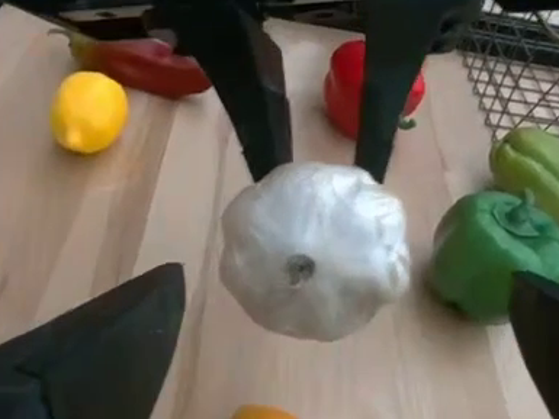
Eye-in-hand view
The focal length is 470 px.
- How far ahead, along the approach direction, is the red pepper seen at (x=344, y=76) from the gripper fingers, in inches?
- Approximately 12 in.
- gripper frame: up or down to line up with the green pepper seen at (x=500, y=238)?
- Down.
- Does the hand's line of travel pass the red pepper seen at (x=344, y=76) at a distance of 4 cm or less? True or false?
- True.
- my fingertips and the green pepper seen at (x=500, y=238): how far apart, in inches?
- Approximately 7 in.
